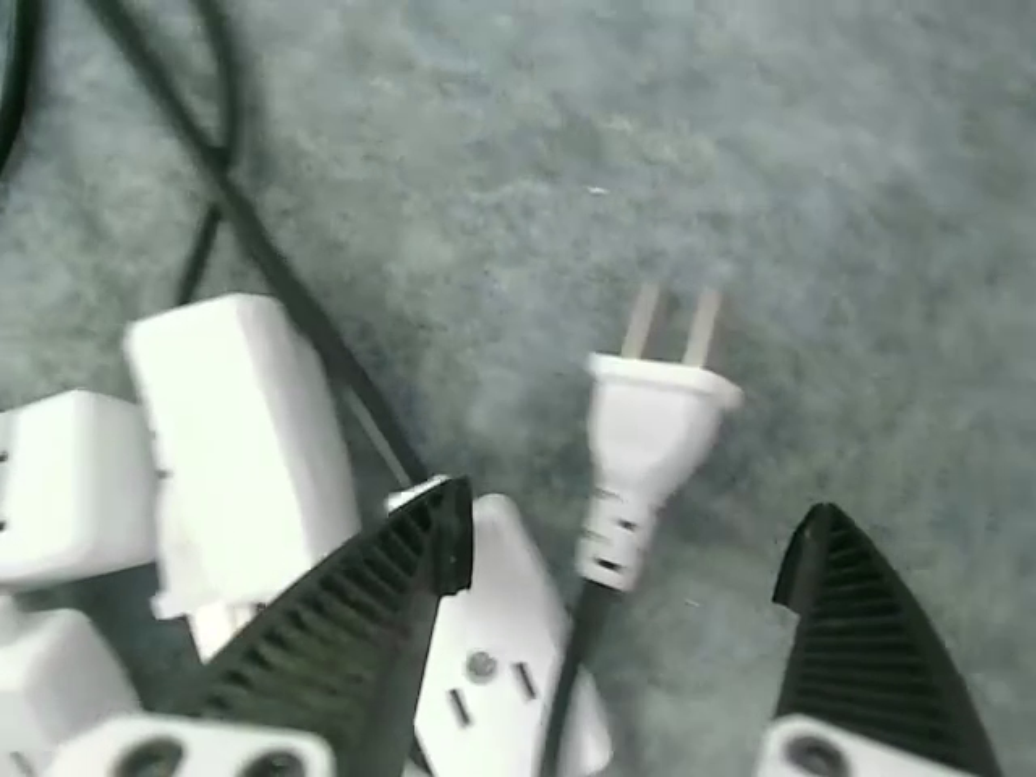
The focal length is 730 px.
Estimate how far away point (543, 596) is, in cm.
14.0
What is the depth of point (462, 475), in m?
0.15
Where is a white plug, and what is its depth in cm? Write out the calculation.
Location: (76, 468)
Edge pixels: (78, 390), (78, 578)
Span in pixels = 578 − 390 = 188 px
Actual span ≈ 3.7 cm
Depth = focal length × actual span / span in pixels = 730 × 3.7 / 188 = 14.4 cm
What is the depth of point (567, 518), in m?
0.14
